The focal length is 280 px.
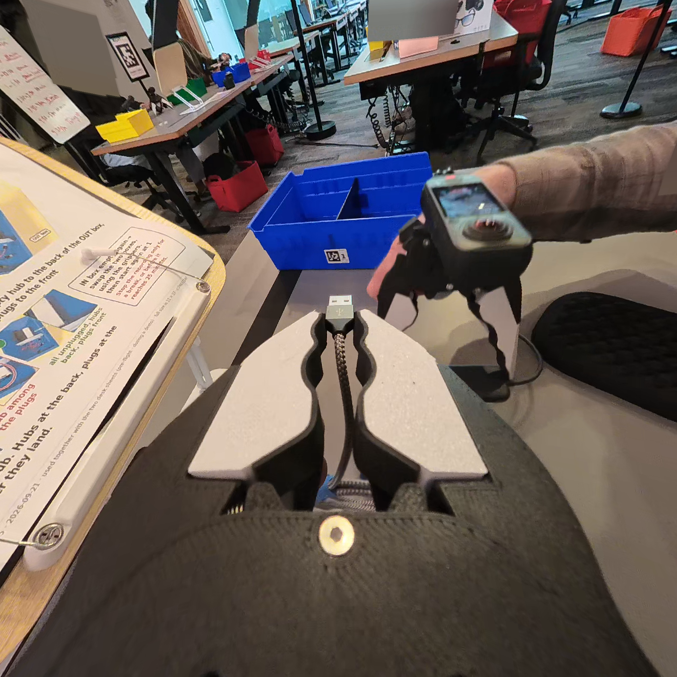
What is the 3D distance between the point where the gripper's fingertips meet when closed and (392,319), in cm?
12.9

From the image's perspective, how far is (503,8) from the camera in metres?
1.671

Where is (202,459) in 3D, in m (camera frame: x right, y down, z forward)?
(-0.031, 0.028, 0.065)

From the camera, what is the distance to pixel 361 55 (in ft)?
5.535

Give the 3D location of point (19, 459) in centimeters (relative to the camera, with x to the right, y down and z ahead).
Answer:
(-18.1, 6.9, 16.1)

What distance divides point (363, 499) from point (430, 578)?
0.857 feet

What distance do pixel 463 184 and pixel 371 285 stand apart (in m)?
0.118

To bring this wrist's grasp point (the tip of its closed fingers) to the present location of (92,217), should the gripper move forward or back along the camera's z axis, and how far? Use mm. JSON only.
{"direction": "forward", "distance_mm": 112}

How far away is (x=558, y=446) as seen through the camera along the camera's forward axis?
276 mm

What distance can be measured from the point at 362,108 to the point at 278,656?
4.830 m

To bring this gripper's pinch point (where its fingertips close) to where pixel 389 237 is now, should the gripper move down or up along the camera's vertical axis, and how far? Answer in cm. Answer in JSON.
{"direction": "up", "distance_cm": 14.2}

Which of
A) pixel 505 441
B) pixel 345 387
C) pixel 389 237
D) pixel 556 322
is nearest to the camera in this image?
pixel 505 441

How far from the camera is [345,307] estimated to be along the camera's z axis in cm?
13.6

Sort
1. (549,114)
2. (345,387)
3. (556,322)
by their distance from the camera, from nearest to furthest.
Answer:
(345,387)
(556,322)
(549,114)

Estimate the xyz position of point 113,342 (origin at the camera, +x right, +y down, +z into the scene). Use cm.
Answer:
(-16.5, 0.3, 20.8)

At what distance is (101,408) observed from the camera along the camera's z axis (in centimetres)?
18.7

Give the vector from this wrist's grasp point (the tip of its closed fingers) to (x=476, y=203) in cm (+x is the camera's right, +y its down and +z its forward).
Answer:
(8.8, -7.6, 4.1)

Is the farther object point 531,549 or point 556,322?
point 556,322

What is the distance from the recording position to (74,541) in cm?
16.2

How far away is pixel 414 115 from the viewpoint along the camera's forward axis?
1533mm

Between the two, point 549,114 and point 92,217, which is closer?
point 92,217

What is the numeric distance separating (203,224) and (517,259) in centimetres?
290.8

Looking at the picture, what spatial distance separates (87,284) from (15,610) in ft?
0.661

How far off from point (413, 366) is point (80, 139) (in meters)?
3.240

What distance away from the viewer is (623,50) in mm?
2890

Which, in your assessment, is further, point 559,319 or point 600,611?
point 559,319

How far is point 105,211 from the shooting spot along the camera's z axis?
0.867ft
